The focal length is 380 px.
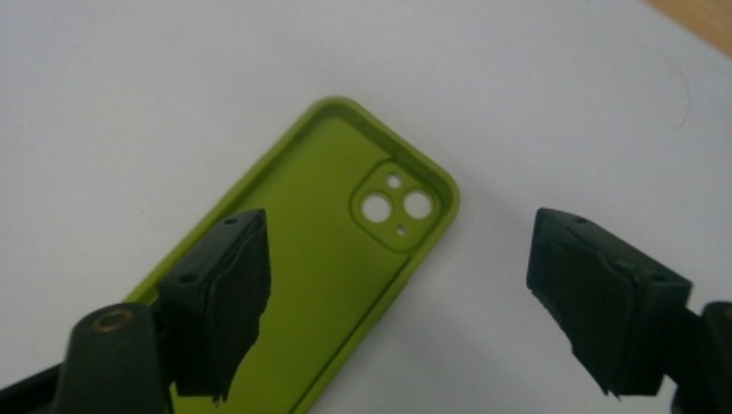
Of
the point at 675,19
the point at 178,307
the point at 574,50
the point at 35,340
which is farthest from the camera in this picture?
the point at 675,19

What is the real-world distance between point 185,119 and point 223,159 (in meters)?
0.026

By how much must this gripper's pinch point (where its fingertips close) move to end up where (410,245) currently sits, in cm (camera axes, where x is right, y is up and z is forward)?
(1.0, -1.0, 4.8)

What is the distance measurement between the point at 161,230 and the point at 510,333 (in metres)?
0.150

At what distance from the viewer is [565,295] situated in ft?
0.270

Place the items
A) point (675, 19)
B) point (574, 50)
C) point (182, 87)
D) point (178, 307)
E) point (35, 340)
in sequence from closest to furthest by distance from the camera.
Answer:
point (178, 307) → point (35, 340) → point (182, 87) → point (574, 50) → point (675, 19)

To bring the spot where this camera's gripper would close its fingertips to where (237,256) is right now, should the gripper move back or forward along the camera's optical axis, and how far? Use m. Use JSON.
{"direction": "back", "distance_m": 0.035}

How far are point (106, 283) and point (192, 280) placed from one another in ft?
0.353

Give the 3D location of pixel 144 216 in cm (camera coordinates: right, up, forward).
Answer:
(-9.1, -0.4, 15.3)

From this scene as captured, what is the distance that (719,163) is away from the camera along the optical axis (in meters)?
0.185

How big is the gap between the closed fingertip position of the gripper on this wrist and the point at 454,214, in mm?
60

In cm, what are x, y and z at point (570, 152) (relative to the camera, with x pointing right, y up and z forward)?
(9.9, 2.6, 17.9)

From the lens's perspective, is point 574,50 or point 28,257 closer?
point 28,257

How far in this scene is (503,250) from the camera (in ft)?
0.539

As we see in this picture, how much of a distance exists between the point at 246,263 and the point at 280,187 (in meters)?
0.082

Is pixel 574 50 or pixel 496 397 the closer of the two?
pixel 496 397

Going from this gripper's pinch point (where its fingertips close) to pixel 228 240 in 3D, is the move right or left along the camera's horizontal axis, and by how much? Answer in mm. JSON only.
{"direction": "left", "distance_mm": 38}

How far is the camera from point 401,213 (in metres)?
0.163

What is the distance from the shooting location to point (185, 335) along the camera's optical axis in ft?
0.211

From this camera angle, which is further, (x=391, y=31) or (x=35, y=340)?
(x=391, y=31)

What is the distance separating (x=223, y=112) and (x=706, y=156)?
0.235m

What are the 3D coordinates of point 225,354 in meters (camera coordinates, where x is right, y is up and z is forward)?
(-0.026, -0.028, 0.070)

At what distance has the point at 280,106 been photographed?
171 millimetres

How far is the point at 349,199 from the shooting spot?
0.162m

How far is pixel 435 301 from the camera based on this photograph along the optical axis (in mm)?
156

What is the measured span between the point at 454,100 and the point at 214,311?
151 mm

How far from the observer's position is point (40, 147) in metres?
0.156
